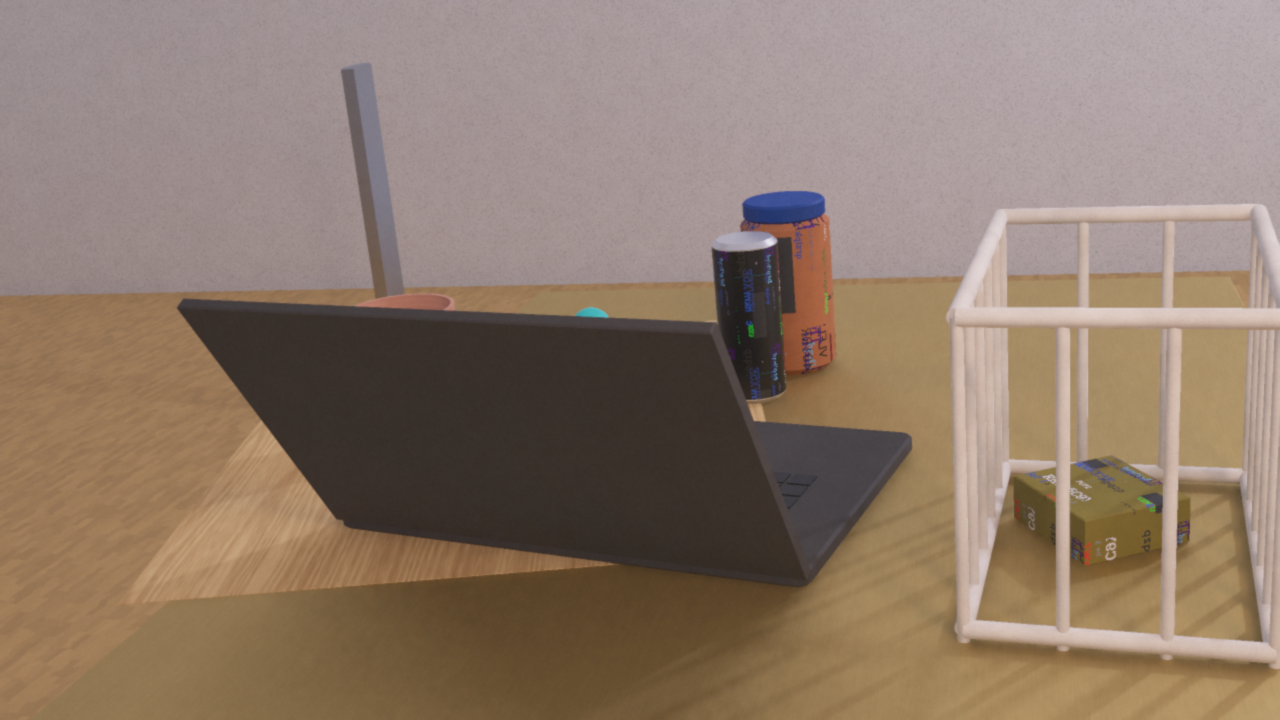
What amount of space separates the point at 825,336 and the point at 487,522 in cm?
41.4

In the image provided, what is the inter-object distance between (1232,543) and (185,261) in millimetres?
4489

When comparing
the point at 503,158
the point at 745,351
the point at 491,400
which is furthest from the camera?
the point at 503,158

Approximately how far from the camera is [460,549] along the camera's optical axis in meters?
0.922

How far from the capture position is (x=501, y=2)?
426.9cm

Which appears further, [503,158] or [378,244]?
[503,158]

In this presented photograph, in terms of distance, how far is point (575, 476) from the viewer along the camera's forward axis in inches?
32.23

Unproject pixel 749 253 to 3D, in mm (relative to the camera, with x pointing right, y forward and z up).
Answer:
(86, 1101, 84)

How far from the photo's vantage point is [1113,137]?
154.36 inches

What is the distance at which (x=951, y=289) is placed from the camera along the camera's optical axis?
142.1cm

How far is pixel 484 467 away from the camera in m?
0.847

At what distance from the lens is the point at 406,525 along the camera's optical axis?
3.091ft

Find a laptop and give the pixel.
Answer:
[547, 435]

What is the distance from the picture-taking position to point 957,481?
28.41 inches

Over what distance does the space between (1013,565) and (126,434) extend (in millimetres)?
3009

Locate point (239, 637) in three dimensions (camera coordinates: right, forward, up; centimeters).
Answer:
(-23.8, 83.1, -16.5)

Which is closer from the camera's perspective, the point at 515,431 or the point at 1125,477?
the point at 515,431

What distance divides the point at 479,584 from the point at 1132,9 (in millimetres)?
3447

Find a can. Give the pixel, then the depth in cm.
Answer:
[751, 311], 111.5 cm
